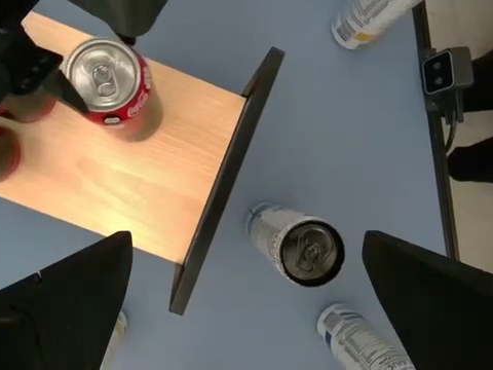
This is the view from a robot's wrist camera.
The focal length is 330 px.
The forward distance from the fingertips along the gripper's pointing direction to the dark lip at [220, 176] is 13 centimetres.
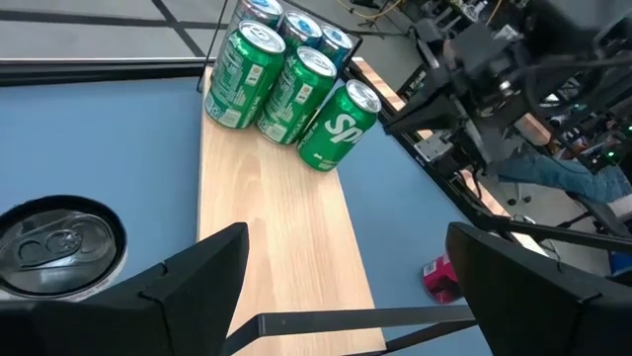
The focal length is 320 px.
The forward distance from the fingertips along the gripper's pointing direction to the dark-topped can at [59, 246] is 3 centimetres.
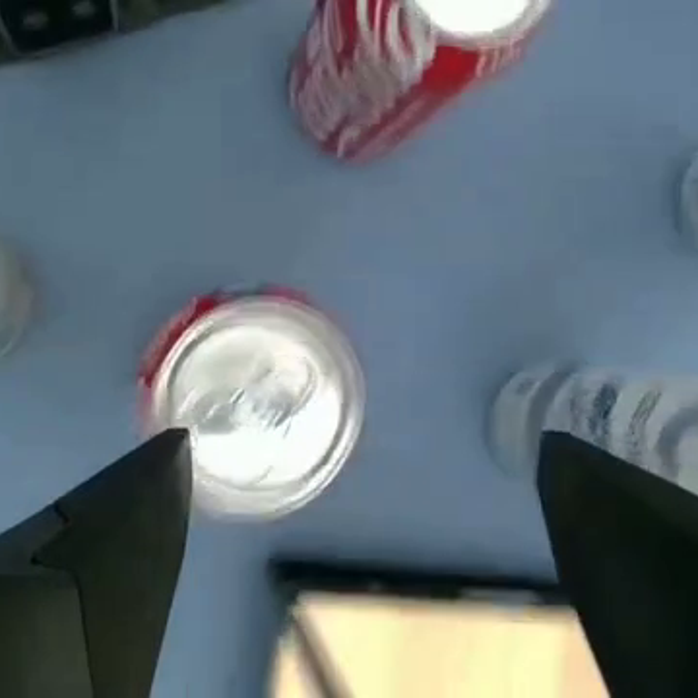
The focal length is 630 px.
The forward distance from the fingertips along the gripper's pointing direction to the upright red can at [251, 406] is 4 centimetres.
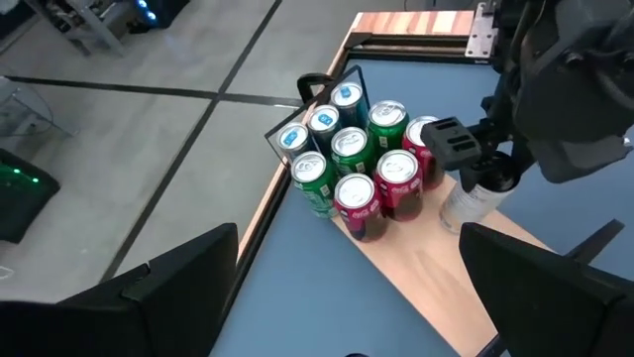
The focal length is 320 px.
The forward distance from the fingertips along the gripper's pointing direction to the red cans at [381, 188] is 33 centimetres.
